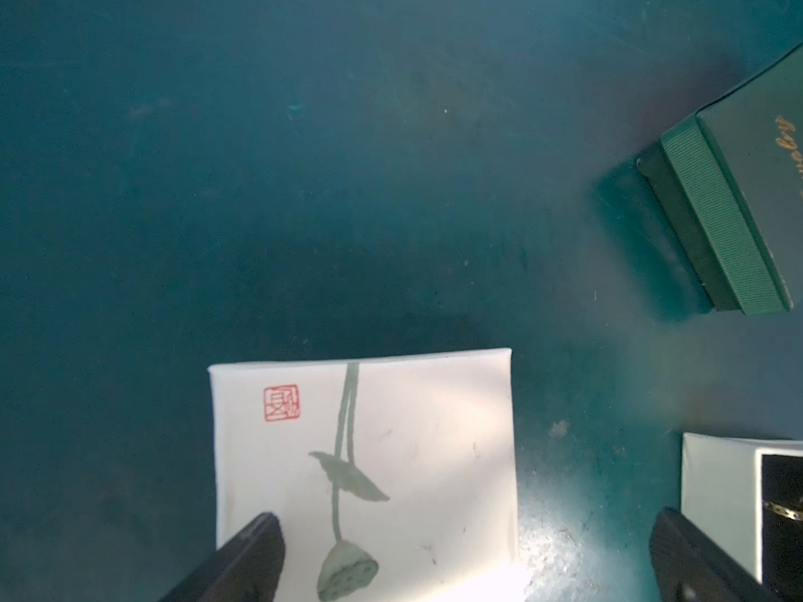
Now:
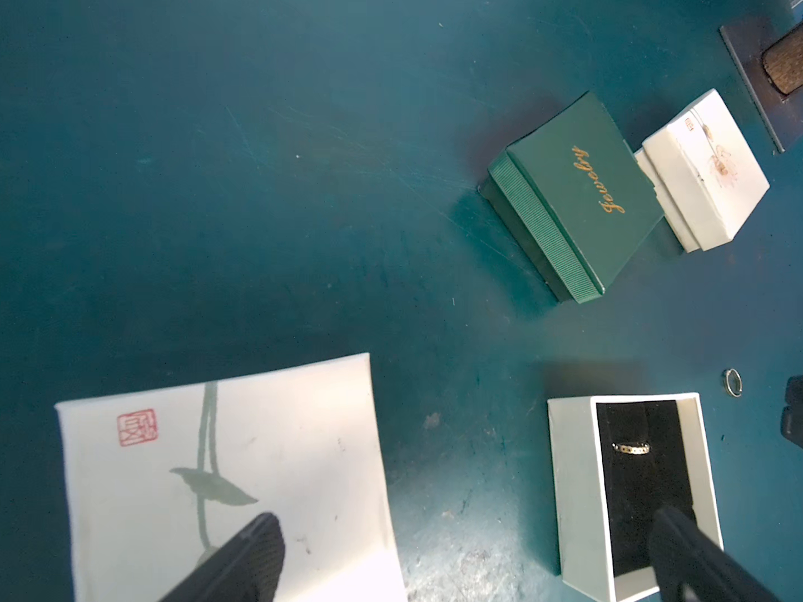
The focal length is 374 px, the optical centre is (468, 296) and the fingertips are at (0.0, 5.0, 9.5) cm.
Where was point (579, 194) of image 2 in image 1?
[777, 179]
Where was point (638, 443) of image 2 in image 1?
[794, 505]
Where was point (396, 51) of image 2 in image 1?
out of view
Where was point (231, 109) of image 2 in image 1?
[382, 52]
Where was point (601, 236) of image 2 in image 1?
[797, 236]
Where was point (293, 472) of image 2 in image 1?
[426, 473]
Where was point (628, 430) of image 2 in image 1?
[785, 488]
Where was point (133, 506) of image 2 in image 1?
[273, 485]
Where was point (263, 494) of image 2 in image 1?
[395, 492]
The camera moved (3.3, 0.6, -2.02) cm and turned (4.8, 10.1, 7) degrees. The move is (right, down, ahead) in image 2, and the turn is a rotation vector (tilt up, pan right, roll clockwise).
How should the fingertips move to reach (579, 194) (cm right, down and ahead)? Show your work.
In image 1: (777, 179)
Lens distortion: small
Corrected for the turn = (777, 179) rotated by (-4.8, -10.1, -7) degrees = (662, 195)
Shift in x = 662 - 579 = 83 px
Pixels from centre = 662 - 468 = 194 px
Depth = (focal length * move right - pixels from centre * move ahead) / shift = (374 * 3.3 - 194 * (-2.02)) / 83 = (1234.2 - (-391.88)) / 83 = 1626.08 / 83 = 19.6 cm
Right of the camera ≈ 5.8 cm
Down from the camera ≈ -5.0 cm
Offset = (right, down, depth) - fingertips = (5.8, -5.0, 19.6) - (0.0, 5.0, 9.5) = (5.8, -10.0, 10.1) cm
Between the fingers? no
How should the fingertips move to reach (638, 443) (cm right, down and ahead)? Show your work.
In image 1: (794, 505)
Lens distortion: small
Corrected for the turn = (794, 505) rotated by (-4.8, -10.1, -7) degrees = (725, 483)
Shift in x = 725 - 638 = 87 px
Pixels from centre = 725 - 468 = 257 px
Depth = (focal length * move right - pixels from centre * move ahead) / shift = (374 * 3.3 - 257 * (-2.02)) / 87 = (1234.2 - (-519.14)) / 87 = 1753.34 / 87 = 20.2 cm
Right of the camera ≈ 9.2 cm
Down from the camera ≈ 7.4 cm
Offset = (right, down, depth) - fingertips = (9.2, 7.4, 20.2) - (0.0, 5.0, 9.5) = (9.2, 2.4, 10.7) cm
Between the fingers? no
